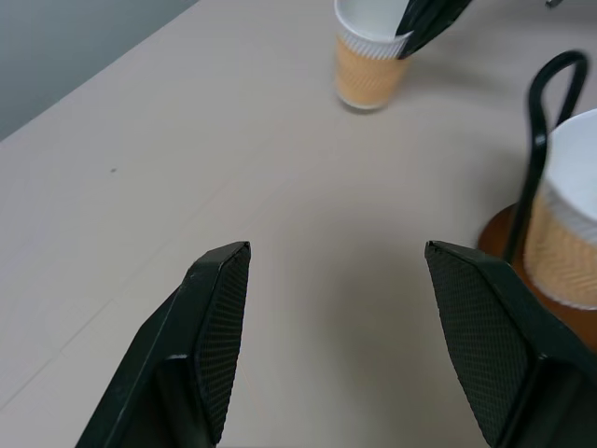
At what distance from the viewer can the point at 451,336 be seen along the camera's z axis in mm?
88

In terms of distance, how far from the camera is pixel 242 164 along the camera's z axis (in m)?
0.367

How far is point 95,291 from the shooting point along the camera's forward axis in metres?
0.325

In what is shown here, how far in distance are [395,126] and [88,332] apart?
12.67 inches

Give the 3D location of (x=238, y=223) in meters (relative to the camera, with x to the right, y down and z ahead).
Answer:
(-0.053, -0.002, 0.323)

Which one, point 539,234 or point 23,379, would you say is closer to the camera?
point 539,234

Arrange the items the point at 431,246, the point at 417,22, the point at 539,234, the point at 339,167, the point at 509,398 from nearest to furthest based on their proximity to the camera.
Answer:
1. the point at 509,398
2. the point at 431,246
3. the point at 539,234
4. the point at 417,22
5. the point at 339,167

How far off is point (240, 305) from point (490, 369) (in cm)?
5.5

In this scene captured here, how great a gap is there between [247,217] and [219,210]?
3.2 cm

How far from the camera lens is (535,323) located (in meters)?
0.062

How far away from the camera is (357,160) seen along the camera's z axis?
33.0cm

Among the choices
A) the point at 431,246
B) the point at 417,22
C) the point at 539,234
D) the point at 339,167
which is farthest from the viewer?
the point at 339,167

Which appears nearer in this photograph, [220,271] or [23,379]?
[220,271]

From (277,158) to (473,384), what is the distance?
30.4cm

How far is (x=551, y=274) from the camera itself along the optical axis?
0.201 m

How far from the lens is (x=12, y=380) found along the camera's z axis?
0.972 feet

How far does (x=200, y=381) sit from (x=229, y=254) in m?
0.031

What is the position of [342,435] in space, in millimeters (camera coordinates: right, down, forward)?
(25, 117, 203)

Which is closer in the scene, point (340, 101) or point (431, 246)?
point (431, 246)

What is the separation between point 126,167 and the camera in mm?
414

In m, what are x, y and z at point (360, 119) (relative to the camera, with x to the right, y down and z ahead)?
(0.060, -0.104, 0.357)

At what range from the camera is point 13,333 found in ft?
1.066

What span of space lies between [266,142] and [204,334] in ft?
1.079
